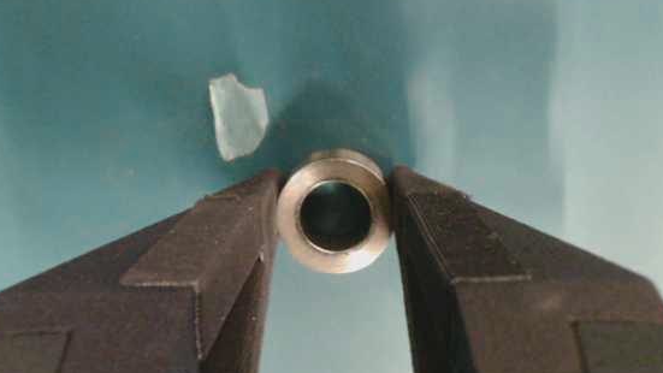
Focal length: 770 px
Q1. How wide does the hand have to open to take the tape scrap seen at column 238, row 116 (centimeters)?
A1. 1.2 centimeters

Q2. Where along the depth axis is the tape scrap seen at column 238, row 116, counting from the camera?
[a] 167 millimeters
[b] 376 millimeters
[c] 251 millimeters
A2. [a]

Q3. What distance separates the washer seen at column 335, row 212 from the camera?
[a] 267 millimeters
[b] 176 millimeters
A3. [b]

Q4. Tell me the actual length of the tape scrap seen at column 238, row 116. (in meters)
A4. 0.018 meters

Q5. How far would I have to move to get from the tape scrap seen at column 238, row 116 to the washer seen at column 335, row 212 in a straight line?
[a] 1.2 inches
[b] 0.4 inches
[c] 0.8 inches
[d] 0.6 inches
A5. [a]

